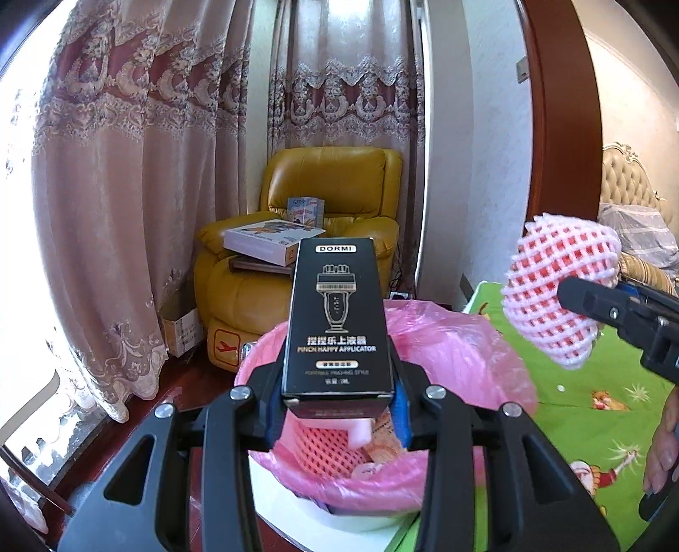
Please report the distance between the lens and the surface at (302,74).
1422 millimetres
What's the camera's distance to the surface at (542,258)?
127 millimetres
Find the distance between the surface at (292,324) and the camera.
105 millimetres
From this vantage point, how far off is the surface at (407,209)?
1638 millimetres
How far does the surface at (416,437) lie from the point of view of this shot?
66 millimetres
